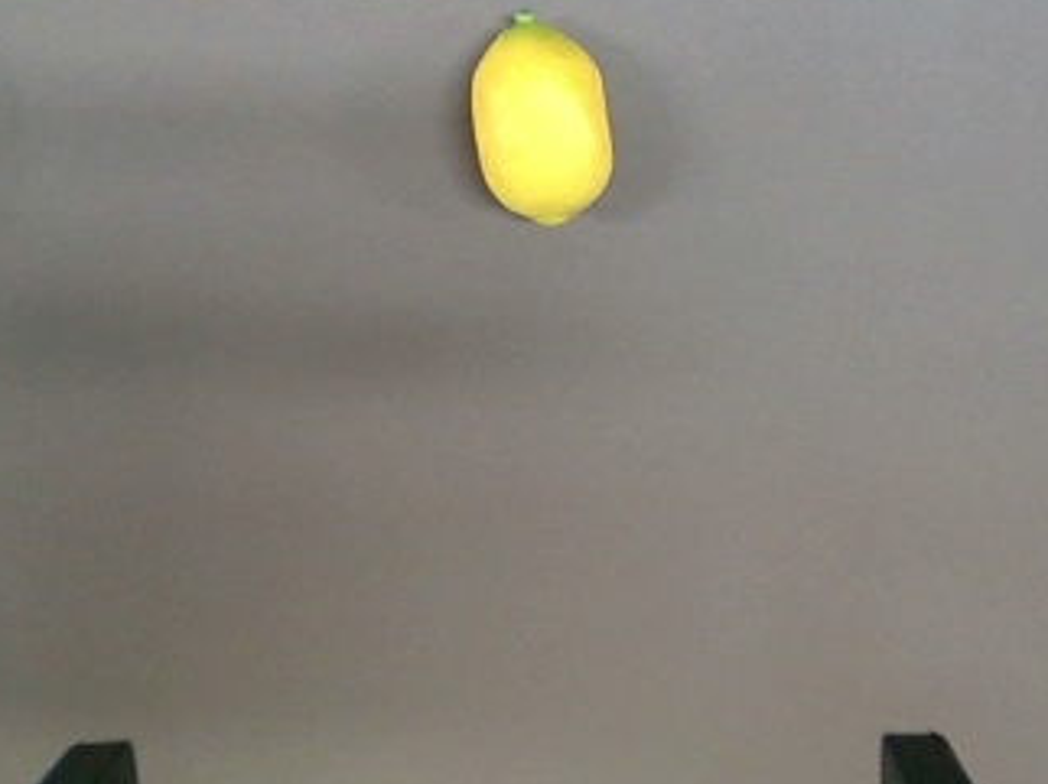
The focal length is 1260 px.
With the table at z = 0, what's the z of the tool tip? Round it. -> roughly 45 centimetres
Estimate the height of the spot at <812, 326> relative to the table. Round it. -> roughly 0 centimetres
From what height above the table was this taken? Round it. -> roughly 59 centimetres
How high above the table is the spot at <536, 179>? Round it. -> roughly 5 centimetres
